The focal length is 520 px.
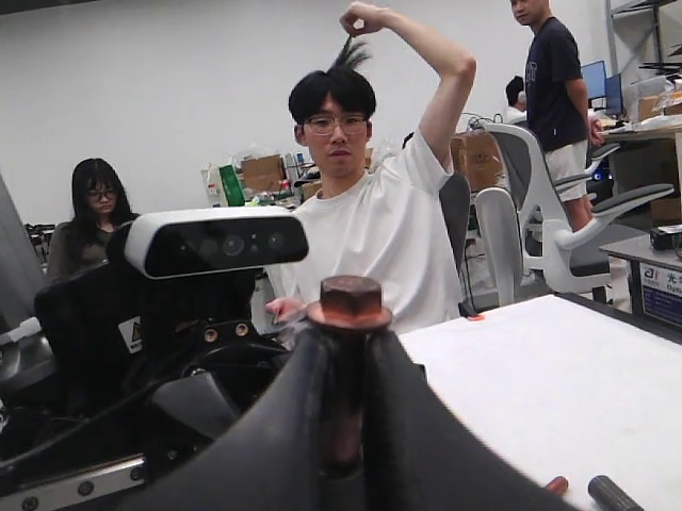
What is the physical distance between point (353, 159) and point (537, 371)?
0.585m

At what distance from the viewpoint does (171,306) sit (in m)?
0.212

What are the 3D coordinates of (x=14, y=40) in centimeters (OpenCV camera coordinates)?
(-211.1, -121.1, 331.0)

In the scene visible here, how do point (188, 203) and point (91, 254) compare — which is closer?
point (91, 254)

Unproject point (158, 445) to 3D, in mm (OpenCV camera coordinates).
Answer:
(-60, 67, 165)

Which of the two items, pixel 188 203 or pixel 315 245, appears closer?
pixel 315 245

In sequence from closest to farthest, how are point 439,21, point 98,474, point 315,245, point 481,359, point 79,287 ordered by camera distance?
point 98,474 → point 79,287 → point 481,359 → point 315,245 → point 439,21

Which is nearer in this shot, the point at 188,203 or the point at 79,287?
the point at 79,287

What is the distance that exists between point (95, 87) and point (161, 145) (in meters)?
0.537

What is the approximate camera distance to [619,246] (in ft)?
2.301

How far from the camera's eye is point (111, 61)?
3.453 metres

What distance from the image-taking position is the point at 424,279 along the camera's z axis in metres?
0.922

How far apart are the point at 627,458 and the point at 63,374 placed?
0.368 metres

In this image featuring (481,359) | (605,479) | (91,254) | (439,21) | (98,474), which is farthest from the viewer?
(439,21)

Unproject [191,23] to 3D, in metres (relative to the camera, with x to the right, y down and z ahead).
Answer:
(-1.058, -1.404, 3.527)

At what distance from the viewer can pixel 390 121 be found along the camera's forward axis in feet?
12.618

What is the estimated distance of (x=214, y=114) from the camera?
142.49 inches

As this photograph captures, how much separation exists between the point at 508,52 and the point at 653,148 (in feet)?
4.403

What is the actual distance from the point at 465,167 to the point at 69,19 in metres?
2.782

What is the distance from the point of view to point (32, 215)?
347.0cm

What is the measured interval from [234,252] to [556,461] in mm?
308

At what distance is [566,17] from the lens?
13.998ft

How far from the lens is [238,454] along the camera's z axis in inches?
2.61
